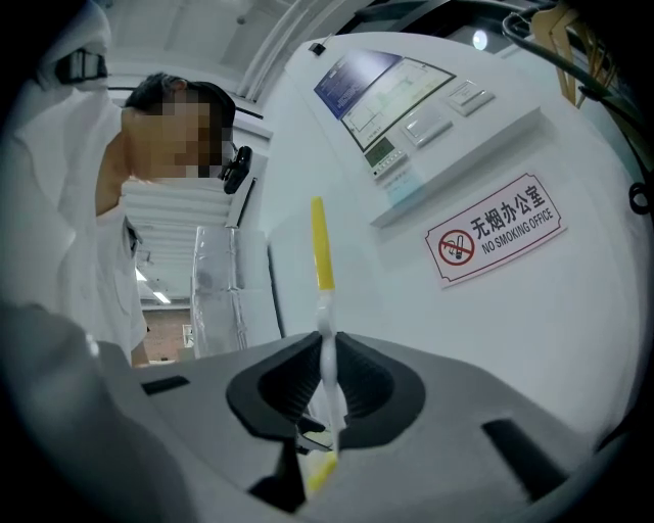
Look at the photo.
Taking 110 centimetres as the threshold, is the spot at pixel column 326, row 174 beyond it from the camera?
Answer: no
What's the z-distance of the spot at pixel column 309, row 196 from the camera?
Answer: 59.3 centimetres
closer to camera: the spot at pixel column 431, row 207 or the spot at pixel column 322, row 135?
Answer: the spot at pixel column 431, row 207
